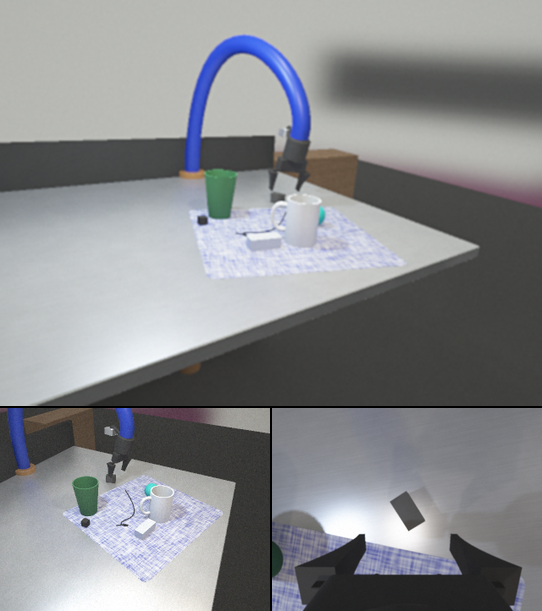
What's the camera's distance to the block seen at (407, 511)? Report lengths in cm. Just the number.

16.5

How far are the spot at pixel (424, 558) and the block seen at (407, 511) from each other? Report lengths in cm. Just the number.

7.0

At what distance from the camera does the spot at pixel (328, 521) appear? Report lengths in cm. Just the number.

20.5

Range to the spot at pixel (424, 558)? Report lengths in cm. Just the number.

19.3

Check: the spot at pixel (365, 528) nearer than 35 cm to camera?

yes

